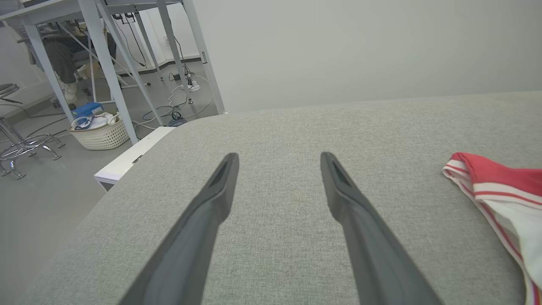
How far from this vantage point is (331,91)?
25.93 inches

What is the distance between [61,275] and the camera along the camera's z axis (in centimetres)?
21.4

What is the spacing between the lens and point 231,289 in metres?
0.18

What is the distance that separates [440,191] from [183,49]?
290.2cm

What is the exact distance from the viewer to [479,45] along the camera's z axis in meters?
0.52

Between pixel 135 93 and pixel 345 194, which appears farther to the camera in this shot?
pixel 135 93

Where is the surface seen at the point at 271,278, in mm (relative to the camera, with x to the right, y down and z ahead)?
(1, 118, 180)

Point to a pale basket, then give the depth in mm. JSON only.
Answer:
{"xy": [100, 133], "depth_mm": 1163}

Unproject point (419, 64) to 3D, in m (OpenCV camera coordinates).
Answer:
(0.420, -0.226, 0.570)

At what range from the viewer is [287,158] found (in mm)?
298

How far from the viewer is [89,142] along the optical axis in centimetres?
121.0

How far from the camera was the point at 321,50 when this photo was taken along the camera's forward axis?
0.59 metres

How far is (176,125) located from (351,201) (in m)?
1.47

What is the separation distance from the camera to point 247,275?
18.4 centimetres

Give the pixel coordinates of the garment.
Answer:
(504, 190)

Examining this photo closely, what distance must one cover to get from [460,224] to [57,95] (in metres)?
2.00

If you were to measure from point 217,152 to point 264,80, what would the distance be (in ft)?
1.32

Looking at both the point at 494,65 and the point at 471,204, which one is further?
the point at 494,65

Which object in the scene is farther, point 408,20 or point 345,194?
point 408,20
